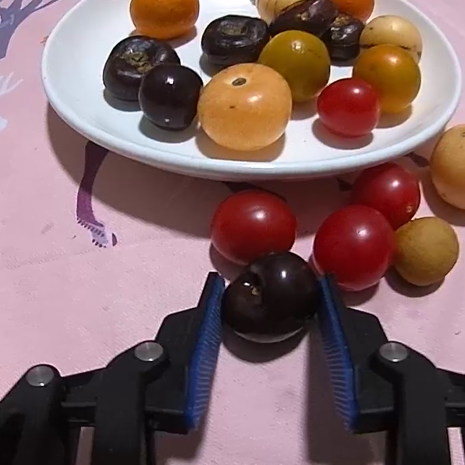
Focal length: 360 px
If a tracker's offset is estimated x minus true x (rightward positive), and it put the estimate on the small tan fruit located at [426, 250] when the truth was the dark purple fruit located at [268, 296], is the offset negative or positive?
A. negative B. positive
=> B
If the dark purple fruit located at [268, 296] were moved slightly rightward in the frame, would it get farther from the small tan fruit located at [426, 250] in the image?
A. no B. yes
=> A
Would you need to add to the white plate located at [79, 41]'s x-coordinate to reach the centre's x?
A. no B. yes
=> B
